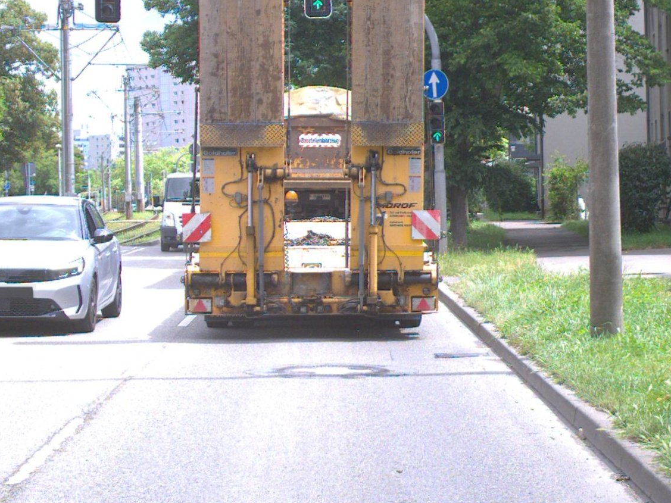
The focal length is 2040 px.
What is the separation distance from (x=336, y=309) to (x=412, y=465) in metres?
8.68

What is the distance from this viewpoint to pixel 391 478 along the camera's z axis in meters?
10.7

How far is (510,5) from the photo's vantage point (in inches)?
1602

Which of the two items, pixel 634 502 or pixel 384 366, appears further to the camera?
pixel 384 366

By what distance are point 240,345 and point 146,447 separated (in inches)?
310

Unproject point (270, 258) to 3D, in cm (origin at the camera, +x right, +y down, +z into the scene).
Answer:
(-63, 7, 1980)

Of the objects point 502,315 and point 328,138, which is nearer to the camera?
point 502,315

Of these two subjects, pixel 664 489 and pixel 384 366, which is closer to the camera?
pixel 664 489

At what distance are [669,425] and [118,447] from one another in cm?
326

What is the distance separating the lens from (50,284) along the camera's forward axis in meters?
21.2

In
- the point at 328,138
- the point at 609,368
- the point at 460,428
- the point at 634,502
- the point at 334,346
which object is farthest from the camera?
the point at 328,138

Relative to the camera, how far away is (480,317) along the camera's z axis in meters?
23.5

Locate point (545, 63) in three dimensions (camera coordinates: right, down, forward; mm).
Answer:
(4074, -3609, 39455)

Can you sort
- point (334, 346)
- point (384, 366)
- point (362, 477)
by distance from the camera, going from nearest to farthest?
point (362, 477) < point (384, 366) < point (334, 346)

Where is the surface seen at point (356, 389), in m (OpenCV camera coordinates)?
(0.16, 1.03, 15.40)

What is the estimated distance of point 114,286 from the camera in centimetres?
2205

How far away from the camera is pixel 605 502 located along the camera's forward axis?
989 cm

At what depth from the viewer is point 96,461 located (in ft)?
37.1

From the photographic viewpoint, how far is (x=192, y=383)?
51.9ft

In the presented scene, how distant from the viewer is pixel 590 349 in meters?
16.0

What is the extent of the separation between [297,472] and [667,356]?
5.11 metres

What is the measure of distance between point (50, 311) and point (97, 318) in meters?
0.56

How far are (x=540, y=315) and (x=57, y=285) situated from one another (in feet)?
16.7
